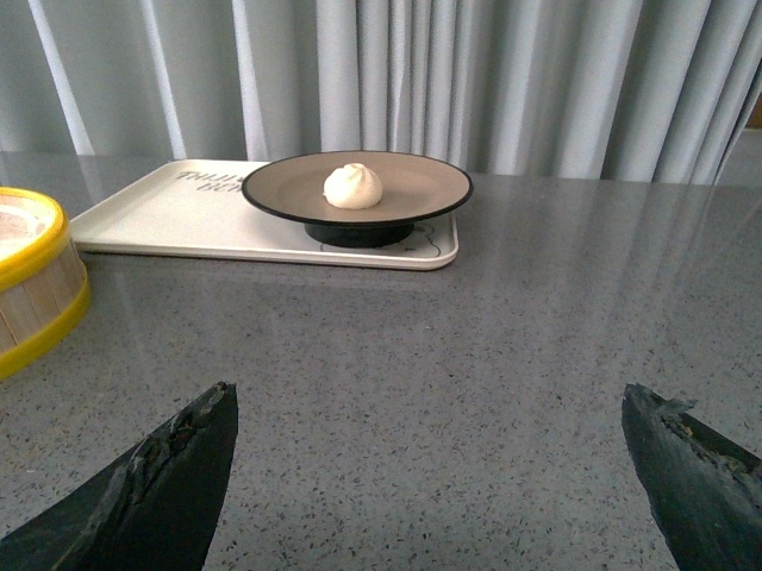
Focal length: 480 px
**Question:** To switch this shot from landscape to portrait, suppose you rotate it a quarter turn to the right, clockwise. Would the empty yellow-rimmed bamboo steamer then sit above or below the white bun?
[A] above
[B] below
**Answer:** [A]

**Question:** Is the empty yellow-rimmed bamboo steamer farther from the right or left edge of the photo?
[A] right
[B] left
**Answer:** [A]

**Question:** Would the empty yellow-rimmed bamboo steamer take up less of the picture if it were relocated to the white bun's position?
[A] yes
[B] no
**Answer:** [A]

